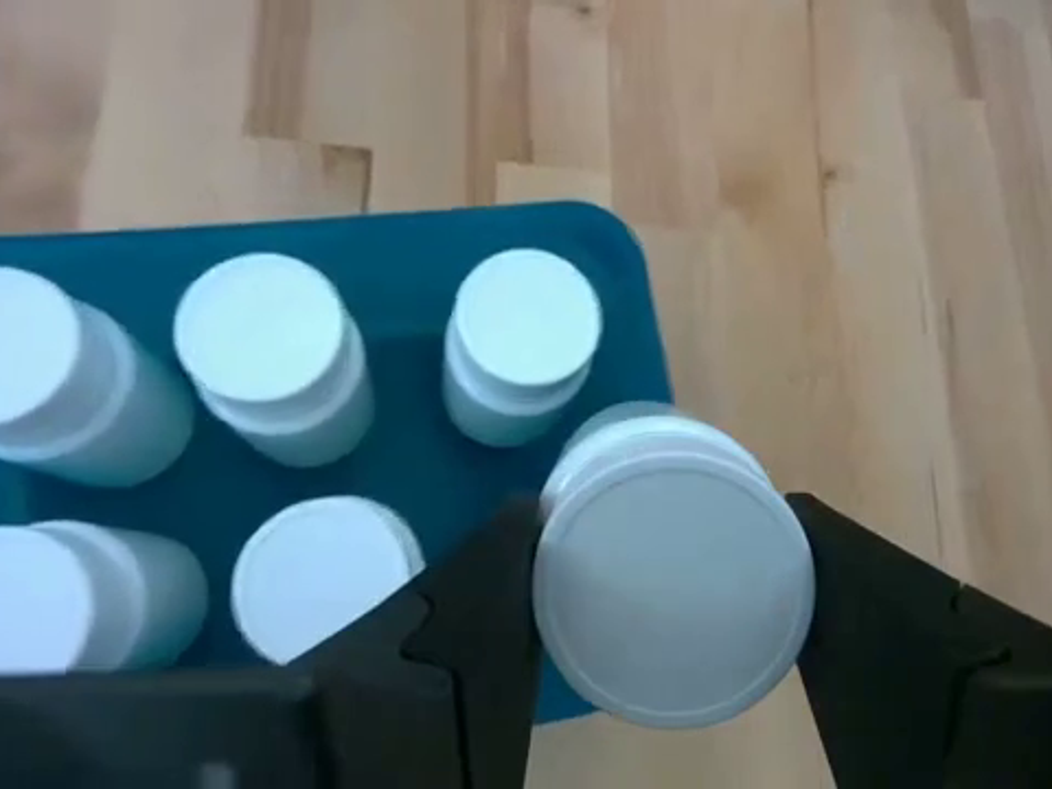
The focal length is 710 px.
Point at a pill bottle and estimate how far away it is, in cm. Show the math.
Pixel: (671, 575)
Opposite edges: (538, 551), (814, 583)
Size in pixels = √((814 − 538)² + (583 − 551)²) = 278 px
True size ≈ 3.5 cm
Depth = focal length × true size / size in pixels = 710 × 3.5 / 278 = 8.9 cm
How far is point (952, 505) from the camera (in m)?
0.269
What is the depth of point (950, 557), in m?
0.264
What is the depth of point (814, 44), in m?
0.310
